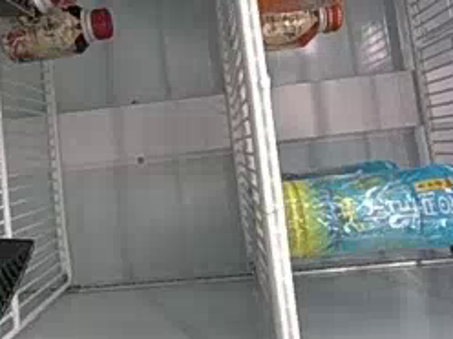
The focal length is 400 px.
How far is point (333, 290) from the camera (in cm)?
49.2
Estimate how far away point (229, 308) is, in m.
0.470
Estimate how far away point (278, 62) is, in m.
0.629
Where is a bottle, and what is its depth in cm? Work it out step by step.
Position in the image: (421, 208)
Edges: (405, 170), (413, 247)
Size in the image = √((413 − 405)² + (247 − 170)²) = 77 px
Actual size ≈ 6.2 cm
Depth = focal length × actual size / size in the image = 400 × 6.2 / 77 = 32.2 cm
